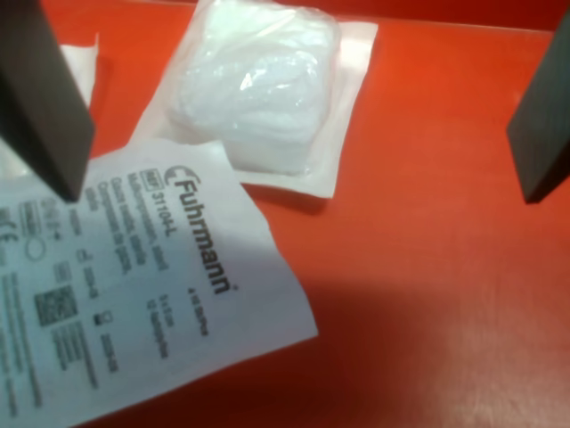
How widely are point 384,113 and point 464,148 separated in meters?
0.031

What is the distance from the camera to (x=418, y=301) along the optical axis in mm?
163

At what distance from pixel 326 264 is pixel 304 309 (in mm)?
31

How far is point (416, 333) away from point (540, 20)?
140 millimetres

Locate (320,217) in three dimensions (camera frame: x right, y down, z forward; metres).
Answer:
(0.011, 0.003, 0.176)

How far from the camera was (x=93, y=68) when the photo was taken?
196 millimetres

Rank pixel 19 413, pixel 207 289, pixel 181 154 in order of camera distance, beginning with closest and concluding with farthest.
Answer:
pixel 19 413
pixel 207 289
pixel 181 154

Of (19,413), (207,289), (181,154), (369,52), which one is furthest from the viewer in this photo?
(369,52)

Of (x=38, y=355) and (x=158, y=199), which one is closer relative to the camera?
(x=38, y=355)

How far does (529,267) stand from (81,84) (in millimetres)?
162

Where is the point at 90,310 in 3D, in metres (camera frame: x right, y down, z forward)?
(-0.045, 0.024, 0.127)

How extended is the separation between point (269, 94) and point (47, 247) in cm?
7.7

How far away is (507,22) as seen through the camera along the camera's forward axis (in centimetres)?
21.9

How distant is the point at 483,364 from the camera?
0.155 m

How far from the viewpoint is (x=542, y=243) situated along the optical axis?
0.174 metres

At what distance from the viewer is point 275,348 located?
13.5 centimetres

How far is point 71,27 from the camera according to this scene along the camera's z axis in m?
0.216

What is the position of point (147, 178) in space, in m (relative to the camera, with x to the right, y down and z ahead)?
(-0.038, -0.008, 0.150)

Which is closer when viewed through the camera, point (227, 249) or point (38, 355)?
point (38, 355)

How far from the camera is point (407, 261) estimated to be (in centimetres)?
16.9

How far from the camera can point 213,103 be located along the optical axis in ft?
0.548

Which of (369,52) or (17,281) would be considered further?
(369,52)

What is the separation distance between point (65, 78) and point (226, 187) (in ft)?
0.222
